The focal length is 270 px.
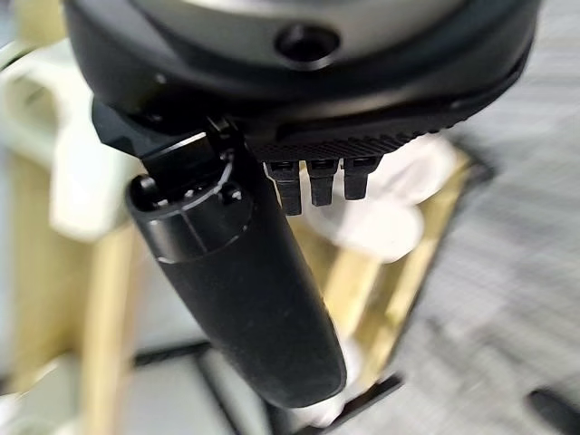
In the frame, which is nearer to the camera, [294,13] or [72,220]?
[294,13]

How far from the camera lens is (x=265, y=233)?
0.061m

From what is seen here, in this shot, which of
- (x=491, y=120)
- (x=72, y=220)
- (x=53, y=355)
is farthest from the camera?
(x=491, y=120)

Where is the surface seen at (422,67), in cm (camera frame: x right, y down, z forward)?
(2.0, -2.4, 4.2)

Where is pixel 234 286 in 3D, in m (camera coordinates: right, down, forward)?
(-0.012, 0.014, 0.061)

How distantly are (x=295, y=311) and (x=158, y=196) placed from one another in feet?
0.139

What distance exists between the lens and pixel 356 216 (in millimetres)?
402

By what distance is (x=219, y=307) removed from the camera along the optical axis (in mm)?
63

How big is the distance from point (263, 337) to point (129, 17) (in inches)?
2.65

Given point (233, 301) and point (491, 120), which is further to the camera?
point (491, 120)

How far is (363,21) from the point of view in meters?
0.038

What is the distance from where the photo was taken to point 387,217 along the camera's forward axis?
36.8 cm

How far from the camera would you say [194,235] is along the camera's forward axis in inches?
2.09

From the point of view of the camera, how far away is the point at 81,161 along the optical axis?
0.163m

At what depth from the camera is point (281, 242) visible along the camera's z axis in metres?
0.065

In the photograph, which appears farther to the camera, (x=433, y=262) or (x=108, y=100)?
(x=433, y=262)

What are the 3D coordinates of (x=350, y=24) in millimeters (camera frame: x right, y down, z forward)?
(8, -28, 38)

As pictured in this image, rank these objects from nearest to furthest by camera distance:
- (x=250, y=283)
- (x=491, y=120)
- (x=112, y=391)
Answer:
(x=250, y=283) < (x=112, y=391) < (x=491, y=120)

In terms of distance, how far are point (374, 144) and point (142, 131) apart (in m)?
0.048

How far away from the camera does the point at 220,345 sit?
7.1 centimetres

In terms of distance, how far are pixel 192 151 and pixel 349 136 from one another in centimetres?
3.1

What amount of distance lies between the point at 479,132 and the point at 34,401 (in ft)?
2.750

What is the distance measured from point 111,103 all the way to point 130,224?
0.152m
